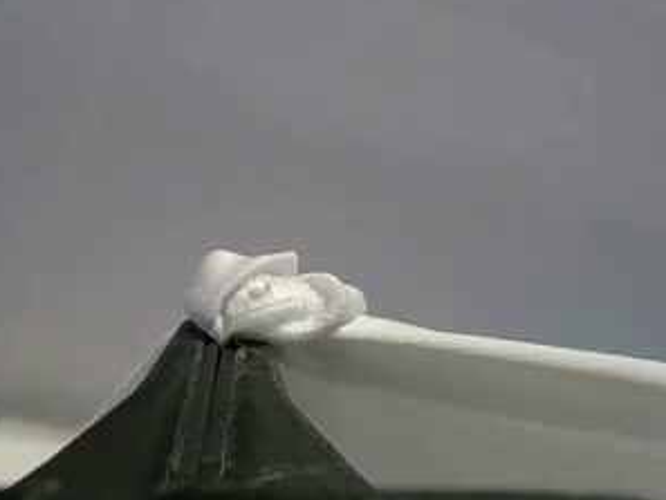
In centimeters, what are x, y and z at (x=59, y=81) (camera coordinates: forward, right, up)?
(64.1, -20.4, 12.6)

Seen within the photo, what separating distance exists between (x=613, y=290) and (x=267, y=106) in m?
0.41

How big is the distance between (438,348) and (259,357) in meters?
0.09

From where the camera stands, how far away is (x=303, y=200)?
2.468 feet

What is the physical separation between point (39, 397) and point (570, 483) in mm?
703

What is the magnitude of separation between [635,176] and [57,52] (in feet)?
1.66

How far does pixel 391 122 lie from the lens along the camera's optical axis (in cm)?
71.9

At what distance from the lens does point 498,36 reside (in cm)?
68.6

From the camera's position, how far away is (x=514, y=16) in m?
0.68

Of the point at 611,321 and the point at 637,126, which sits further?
the point at 611,321

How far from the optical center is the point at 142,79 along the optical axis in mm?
655

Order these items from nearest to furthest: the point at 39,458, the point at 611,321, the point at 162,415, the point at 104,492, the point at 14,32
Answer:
1. the point at 104,492
2. the point at 162,415
3. the point at 14,32
4. the point at 39,458
5. the point at 611,321

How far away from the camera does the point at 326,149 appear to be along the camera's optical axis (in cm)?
72.4

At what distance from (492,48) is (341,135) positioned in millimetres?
134

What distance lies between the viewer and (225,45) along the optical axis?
650 millimetres

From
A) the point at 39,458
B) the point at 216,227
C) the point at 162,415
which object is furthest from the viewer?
the point at 39,458

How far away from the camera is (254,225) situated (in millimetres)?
761

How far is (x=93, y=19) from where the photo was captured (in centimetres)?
61.8

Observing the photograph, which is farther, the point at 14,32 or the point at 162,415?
the point at 14,32

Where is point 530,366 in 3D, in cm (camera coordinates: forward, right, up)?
(22.1, 4.8, -2.9)

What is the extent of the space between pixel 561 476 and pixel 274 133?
503mm

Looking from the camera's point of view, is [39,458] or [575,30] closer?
[575,30]

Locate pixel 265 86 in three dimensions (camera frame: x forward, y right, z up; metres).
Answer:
(0.677, -0.053, 0.126)
